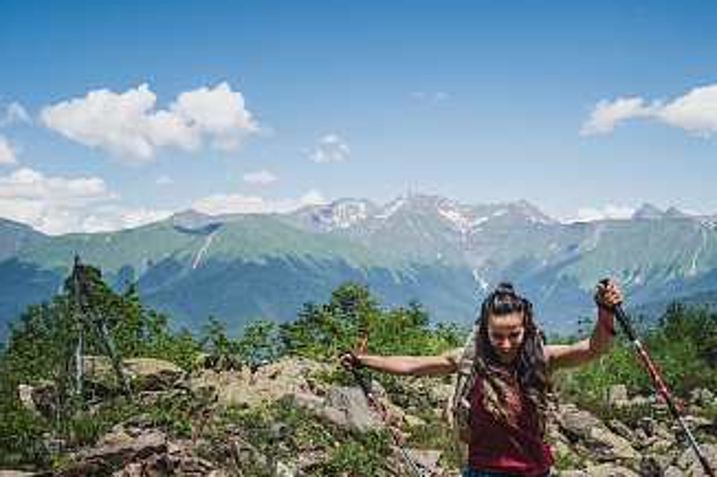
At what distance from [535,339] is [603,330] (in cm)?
63

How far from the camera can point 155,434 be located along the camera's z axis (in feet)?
42.3

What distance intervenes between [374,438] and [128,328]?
14.0 m

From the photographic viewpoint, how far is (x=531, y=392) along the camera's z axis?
5201 millimetres

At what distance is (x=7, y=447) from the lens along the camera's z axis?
1207cm

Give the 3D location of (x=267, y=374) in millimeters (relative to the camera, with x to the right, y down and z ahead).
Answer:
(-3167, 5082, 20538)

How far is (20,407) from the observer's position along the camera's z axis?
1435cm

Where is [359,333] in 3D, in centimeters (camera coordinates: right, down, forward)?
(13, 578, 3293)

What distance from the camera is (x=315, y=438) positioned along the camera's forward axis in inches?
561

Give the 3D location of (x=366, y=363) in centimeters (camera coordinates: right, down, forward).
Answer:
(9, 143, 626)

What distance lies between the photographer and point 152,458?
1121cm

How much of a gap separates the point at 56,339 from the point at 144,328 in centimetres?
646

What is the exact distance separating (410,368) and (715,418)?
2473cm

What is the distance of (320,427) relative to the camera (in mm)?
15281

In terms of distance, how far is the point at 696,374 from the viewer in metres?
37.0

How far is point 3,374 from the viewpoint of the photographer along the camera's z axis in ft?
64.2
